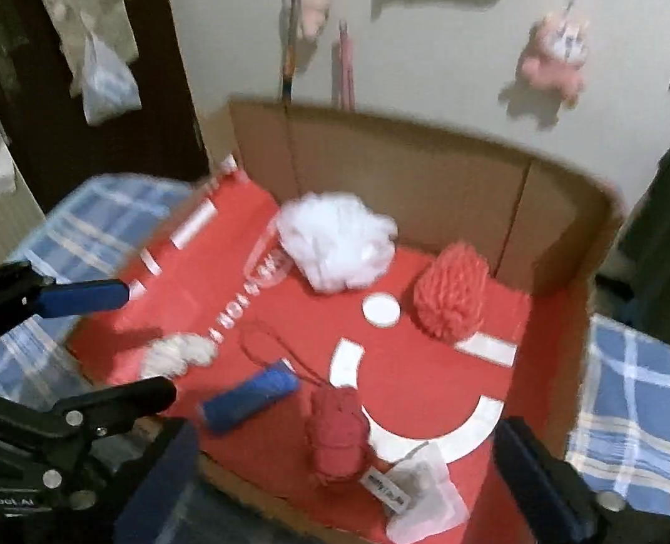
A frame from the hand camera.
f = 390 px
Depth reading at the label near (387, 489)? -> 20.9 cm
Depth reading at the plaid cloth near (662, 405)? -> 23.1 cm
Depth reading at the point at (438, 364)? -> 28.8 cm
Depth reading at the point at (314, 488)? -> 22.6 cm
